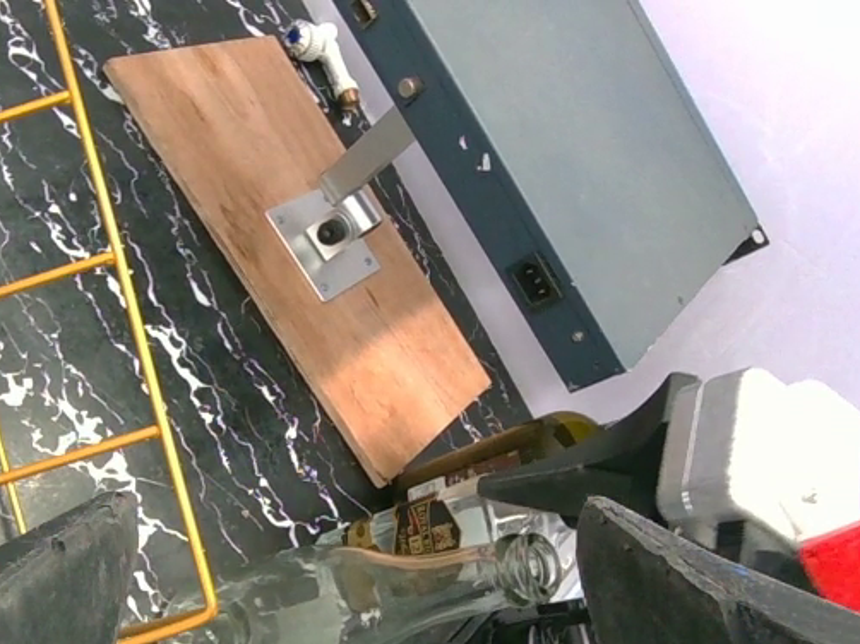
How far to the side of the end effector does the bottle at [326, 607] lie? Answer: 0.019 m to the left
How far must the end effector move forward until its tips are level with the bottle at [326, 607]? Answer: 0.097 m
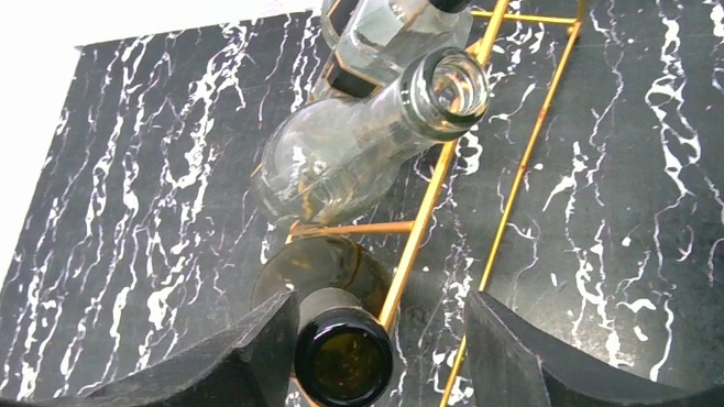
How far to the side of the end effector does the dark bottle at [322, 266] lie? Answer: 0.023 m to the left
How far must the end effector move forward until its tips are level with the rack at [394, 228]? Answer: 0.056 m
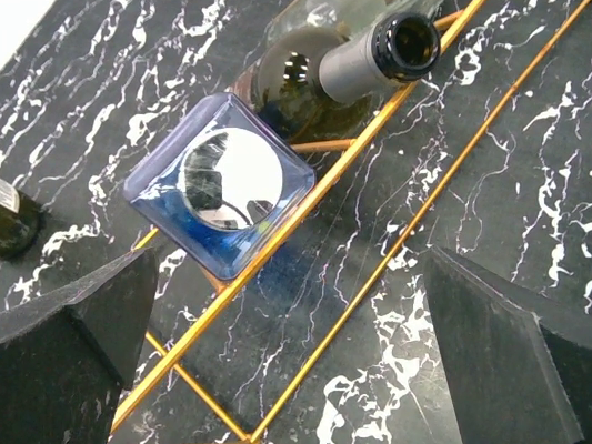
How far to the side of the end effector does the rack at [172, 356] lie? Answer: 0.041 m to the left
